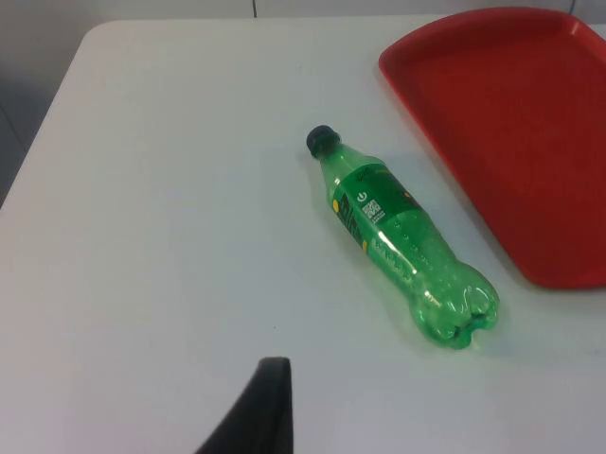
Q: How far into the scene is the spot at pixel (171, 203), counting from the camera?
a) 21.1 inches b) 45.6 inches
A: a
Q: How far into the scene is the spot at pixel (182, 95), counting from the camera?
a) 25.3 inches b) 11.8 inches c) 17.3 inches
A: a
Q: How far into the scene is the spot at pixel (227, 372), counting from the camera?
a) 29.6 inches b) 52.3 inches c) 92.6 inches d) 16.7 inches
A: d
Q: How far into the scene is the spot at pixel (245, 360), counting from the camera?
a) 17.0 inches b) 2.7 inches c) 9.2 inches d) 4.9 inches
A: a
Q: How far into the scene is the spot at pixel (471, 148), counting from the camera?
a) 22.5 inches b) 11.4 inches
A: a
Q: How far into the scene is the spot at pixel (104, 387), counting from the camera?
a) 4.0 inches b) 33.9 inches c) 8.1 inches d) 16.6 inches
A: d
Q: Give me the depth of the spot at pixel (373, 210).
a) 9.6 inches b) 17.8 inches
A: b
